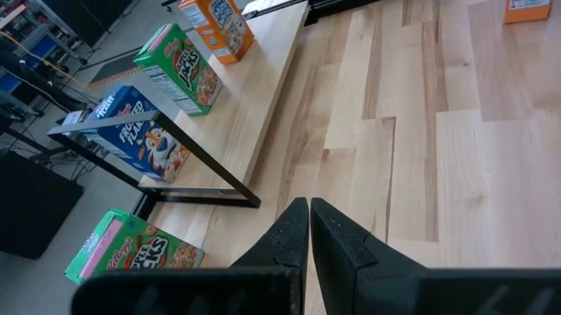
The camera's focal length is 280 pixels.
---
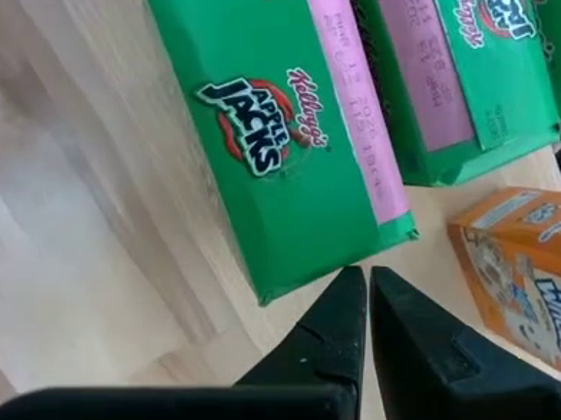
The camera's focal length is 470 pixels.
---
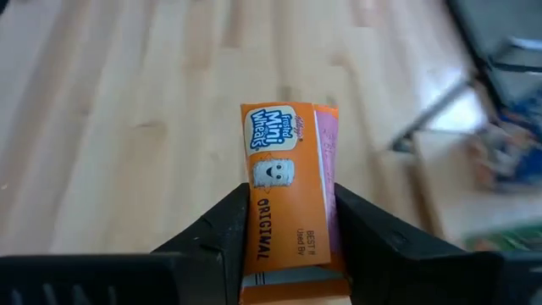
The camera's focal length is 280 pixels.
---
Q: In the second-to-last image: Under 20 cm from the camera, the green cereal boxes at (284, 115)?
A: Yes.
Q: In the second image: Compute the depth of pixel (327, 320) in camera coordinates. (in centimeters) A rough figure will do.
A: 8 cm.
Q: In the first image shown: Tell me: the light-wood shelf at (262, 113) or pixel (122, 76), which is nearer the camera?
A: The light-wood shelf at (262, 113).
